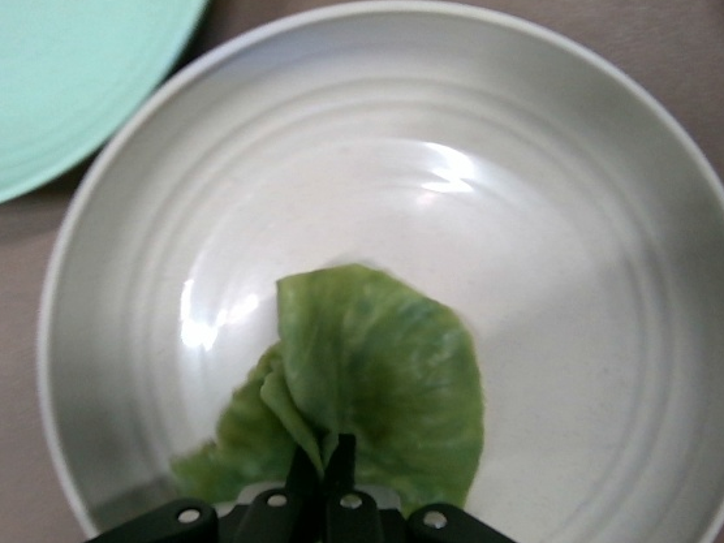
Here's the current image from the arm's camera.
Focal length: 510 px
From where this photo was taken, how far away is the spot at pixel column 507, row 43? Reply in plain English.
Looking through the camera, the spot at pixel column 507, row 43 is about 138mm away.

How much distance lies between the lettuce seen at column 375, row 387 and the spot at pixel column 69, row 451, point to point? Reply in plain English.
The straight-line distance between the lettuce seen at column 375, row 387 and the spot at pixel column 69, row 451 is 87mm.

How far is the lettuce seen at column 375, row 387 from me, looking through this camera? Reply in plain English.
The lettuce seen at column 375, row 387 appears at a camera distance of 137mm.

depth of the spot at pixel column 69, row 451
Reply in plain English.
Relative to the camera, the spot at pixel column 69, row 451 sits at a depth of 136mm.

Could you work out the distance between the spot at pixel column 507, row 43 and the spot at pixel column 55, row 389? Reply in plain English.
The distance separating the spot at pixel column 507, row 43 and the spot at pixel column 55, row 389 is roughly 155mm.

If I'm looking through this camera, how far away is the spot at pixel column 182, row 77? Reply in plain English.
The spot at pixel column 182, row 77 appears at a camera distance of 131mm.

